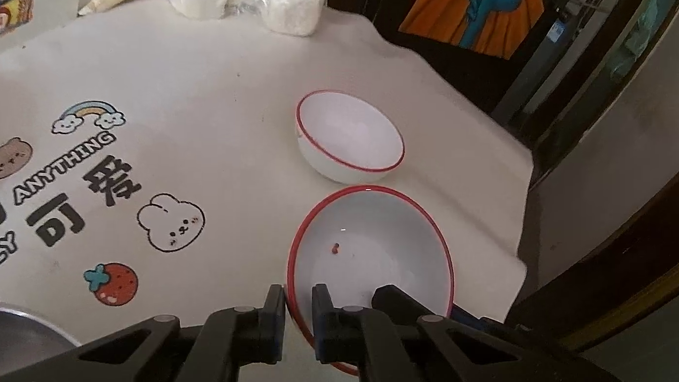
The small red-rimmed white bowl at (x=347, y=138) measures 8.6 centimetres across.
